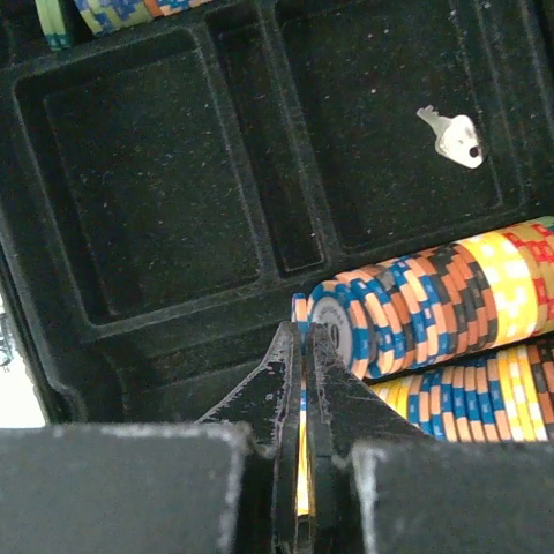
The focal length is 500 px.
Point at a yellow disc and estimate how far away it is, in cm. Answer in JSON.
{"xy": [491, 247], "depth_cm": 16.6}
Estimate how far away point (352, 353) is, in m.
0.169
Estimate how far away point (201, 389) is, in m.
0.201
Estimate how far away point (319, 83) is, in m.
0.192
